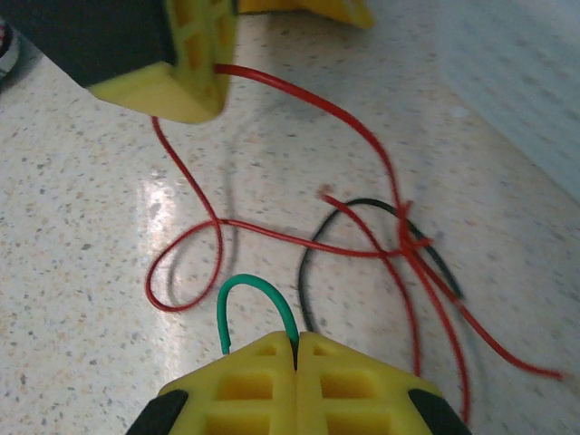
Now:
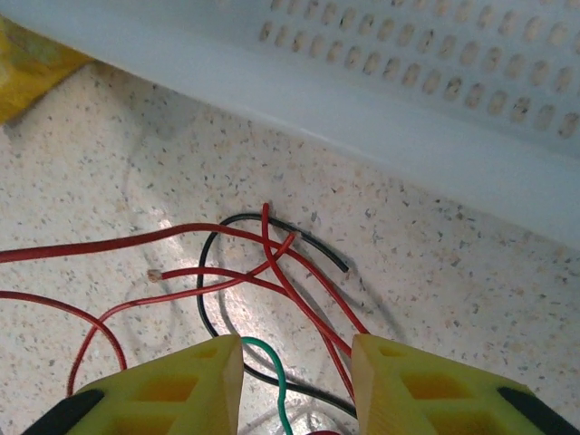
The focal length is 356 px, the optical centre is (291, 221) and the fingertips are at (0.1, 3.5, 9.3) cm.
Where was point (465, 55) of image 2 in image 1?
out of view
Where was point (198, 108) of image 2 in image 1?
[372, 95]
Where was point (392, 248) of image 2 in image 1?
[502, 296]
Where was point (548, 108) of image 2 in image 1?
out of view
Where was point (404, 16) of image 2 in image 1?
out of view
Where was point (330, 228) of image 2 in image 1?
[451, 252]
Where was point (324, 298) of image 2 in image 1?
[423, 311]
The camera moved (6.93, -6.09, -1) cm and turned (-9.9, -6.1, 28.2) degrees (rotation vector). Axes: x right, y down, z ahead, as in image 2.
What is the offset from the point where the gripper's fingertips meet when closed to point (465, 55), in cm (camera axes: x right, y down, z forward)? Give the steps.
Match in image 1: out of view, so can't triangulate
Depth by eye ≈ 15.2 cm
Right of the camera = (x − centre x) × depth ÷ focal length = (465 − 291) × 15.2 ÷ 356 = 7.4 cm
Down from the camera = (y − centre y) × depth ÷ focal length = (55 − 221) × 15.2 ÷ 356 = -7.1 cm
Offset = (right, down, depth) − fingertips = (7.4, -7.1, 15.2) − (0.1, 3.5, 9.3) = (7.3, -10.6, 5.9) cm
Between the fingers? no
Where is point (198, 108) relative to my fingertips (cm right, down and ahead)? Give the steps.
Match in image 1: (372, 95)
Lens distortion: small
With the camera's turn undone = (372, 95) rotated by (9.9, 6.1, -28.2) degrees = (327, -18)
Parallax in x = 327 − 198 = 129 px
Pixels from centre = 327 − 291 = 36 px
Depth = (focal length × move right − pixels from centre × move ahead) ÷ parallax = (356 × 6.93 − 36 × (-1)) ÷ 129 = (2467.08 − (-36)) ÷ 129 = 2503.08 ÷ 129 = 19.4 cm
Right of the camera = (x − centre x) × depth ÷ focal length = (198 − 291) × 19.4 ÷ 356 = -5.1 cm
Down from the camera = (y − centre y) × depth ÷ focal length = (108 − 221) × 19.4 ÷ 356 = -6.2 cm
Offset = (right, down, depth) − fingertips = (-5.1, -6.2, 19.4) − (0.1, 3.5, 9.3) = (-5.2, -9.7, 10.1) cm
Between the fingers? no
